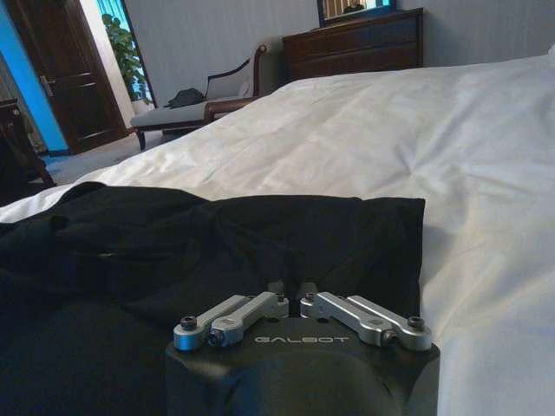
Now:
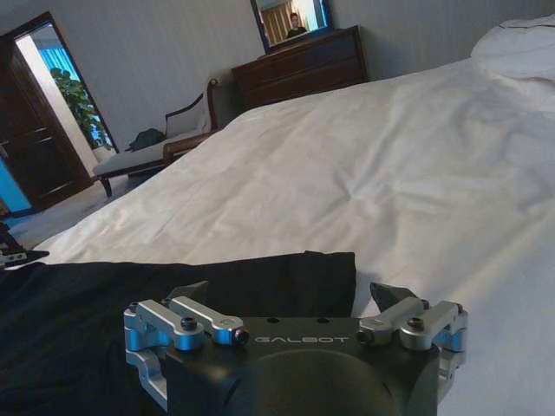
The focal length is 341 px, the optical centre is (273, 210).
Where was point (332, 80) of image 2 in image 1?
[385, 63]
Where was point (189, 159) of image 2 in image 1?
[235, 117]
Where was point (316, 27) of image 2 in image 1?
[376, 5]
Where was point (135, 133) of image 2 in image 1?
[176, 91]
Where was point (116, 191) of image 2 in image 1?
[150, 145]
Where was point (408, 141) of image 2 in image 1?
[481, 125]
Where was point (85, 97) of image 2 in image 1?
[131, 48]
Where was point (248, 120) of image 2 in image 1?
[297, 88]
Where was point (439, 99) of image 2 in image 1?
[517, 87]
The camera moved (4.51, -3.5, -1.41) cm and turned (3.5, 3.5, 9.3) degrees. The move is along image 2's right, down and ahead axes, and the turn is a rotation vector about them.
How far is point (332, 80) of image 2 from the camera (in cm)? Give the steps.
Same point in image 1: (385, 63)
Lens distortion: small
Without the rotation = (385, 63) rotated by (-3.5, -3.5, -9.3) degrees = (338, 75)
Parallax in x = 338 − 332 = 6 px, too small to triangulate
Estimated depth ≈ 287.8 cm
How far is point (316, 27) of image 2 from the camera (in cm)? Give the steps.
Same point in image 1: (376, 5)
Lens distortion: small
Without the rotation = (376, 5) rotated by (-3.5, -3.5, -9.3) degrees = (320, 23)
Parallax in x = 320 − 316 = 4 px, too small to triangulate
Estimated depth ≈ 312.5 cm
